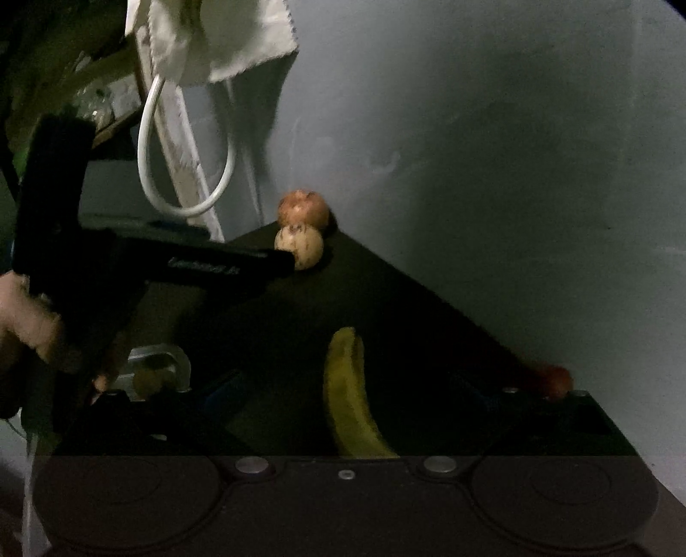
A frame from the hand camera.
The surface at (146, 103) and the surface at (497, 183): which of them is farther from the lens?
the surface at (146, 103)
Relative to the surface at (582, 399), how far back does the surface at (368, 283) sit, in cm?
26.7cm
What's the camera depth reading for the surface at (230, 444), in cm?
6.3cm
Now determine: the surface at (383, 201) or the surface at (559, 142), which is farther from the camera?
the surface at (383, 201)
